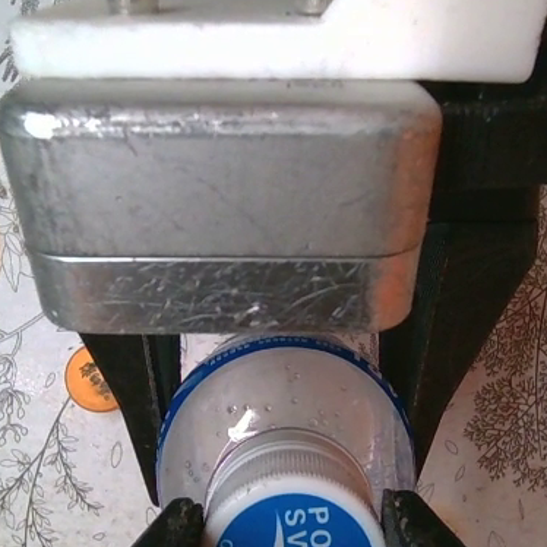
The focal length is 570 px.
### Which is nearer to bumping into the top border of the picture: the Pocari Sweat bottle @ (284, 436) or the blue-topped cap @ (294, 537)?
the Pocari Sweat bottle

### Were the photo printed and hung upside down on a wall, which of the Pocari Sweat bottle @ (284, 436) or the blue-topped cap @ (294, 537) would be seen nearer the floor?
the Pocari Sweat bottle

